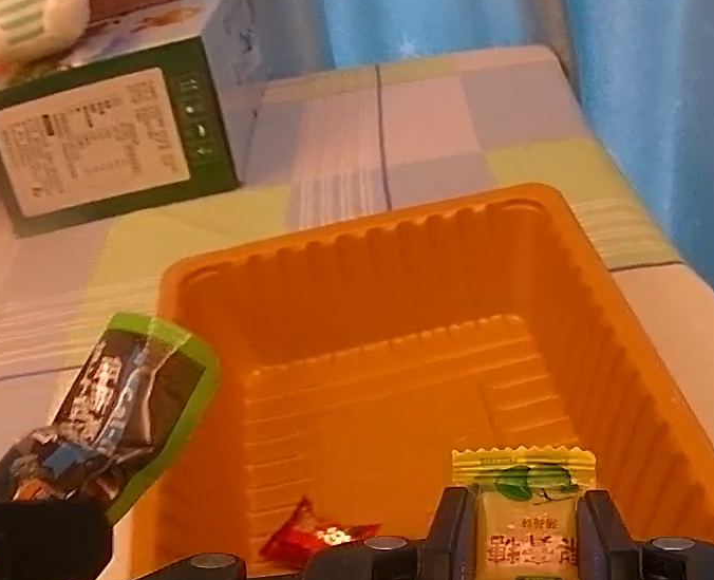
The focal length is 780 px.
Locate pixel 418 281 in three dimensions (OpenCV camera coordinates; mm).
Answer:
(33, -4, 421)

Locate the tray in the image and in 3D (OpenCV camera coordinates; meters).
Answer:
(359, 250), at (0.001, -0.020, 0.414)

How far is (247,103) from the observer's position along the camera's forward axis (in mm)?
672

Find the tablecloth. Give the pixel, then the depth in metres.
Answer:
[338,139], 0.644 metres

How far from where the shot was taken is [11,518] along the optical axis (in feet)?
0.44

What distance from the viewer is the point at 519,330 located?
418 millimetres

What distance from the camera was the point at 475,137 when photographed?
0.60 metres

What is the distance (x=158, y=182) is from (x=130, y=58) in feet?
0.33

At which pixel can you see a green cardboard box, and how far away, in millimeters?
(106,145), 580 millimeters

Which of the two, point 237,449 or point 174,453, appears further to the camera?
point 237,449

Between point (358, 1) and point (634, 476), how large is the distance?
685 millimetres

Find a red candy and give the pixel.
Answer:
(317, 536)

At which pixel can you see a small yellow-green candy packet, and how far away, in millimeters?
(525, 541), 131 millimeters

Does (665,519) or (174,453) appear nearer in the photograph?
(174,453)

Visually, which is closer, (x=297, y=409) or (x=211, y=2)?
(x=297, y=409)

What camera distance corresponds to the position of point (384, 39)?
0.88 meters

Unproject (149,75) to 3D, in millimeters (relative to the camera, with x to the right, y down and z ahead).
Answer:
(-155, -154, 551)

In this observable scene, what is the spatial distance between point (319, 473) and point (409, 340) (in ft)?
0.32

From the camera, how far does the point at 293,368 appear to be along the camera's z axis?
430 millimetres

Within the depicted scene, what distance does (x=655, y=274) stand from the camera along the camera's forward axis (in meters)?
0.43

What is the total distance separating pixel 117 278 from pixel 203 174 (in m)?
0.11

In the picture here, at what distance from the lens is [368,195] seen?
56.0cm
